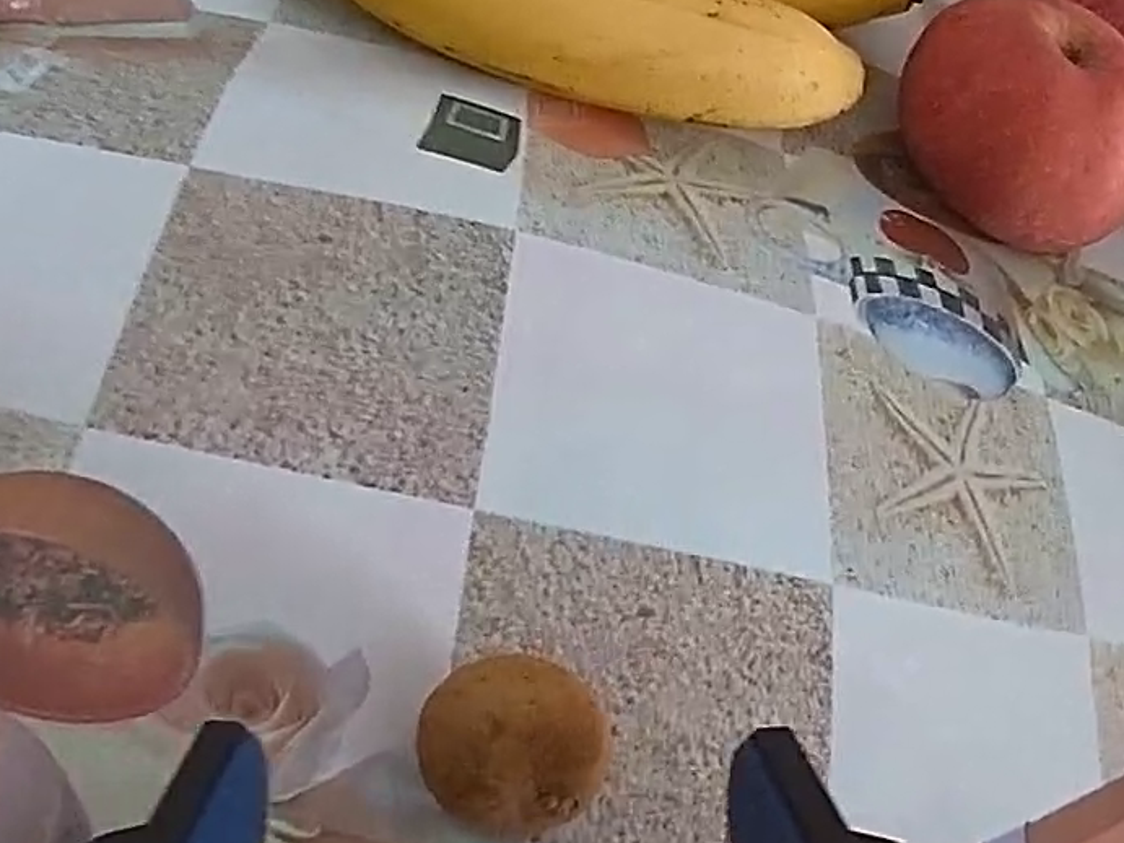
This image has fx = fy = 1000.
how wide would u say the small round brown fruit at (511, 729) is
2.6 centimeters
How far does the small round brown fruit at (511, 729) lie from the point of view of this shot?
12.6 centimeters
